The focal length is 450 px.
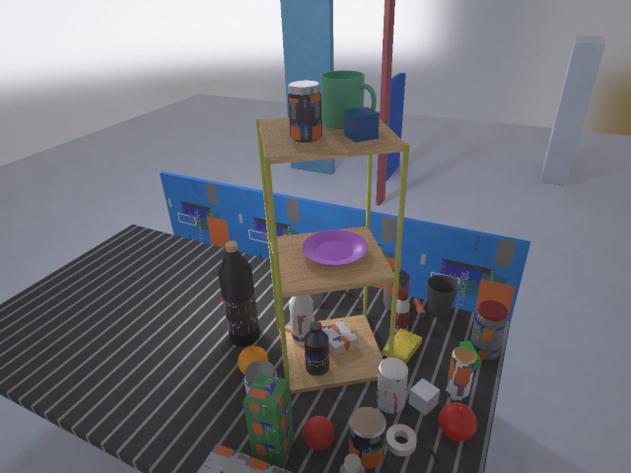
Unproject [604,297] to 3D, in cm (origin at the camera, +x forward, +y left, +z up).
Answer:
(239.9, -154.9, -32.5)

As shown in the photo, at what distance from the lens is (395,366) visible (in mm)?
1016

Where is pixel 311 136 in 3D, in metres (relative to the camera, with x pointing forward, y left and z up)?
(0.837, 0.008, 0.187)

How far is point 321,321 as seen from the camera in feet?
4.298

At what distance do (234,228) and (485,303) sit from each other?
3.724 feet

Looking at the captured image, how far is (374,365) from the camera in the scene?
1.162m

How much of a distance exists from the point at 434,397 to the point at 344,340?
27.3 centimetres

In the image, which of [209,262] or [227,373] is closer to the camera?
[227,373]

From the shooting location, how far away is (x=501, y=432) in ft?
5.689

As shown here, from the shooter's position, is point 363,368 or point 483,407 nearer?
point 483,407

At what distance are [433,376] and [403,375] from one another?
0.186 m

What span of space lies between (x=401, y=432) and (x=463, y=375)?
19.0 cm

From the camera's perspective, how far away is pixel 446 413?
3.191 feet

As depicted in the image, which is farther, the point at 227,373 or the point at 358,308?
the point at 358,308

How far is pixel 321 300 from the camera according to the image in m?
1.390

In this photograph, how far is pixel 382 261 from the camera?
1.032 metres

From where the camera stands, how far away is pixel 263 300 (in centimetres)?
142.6
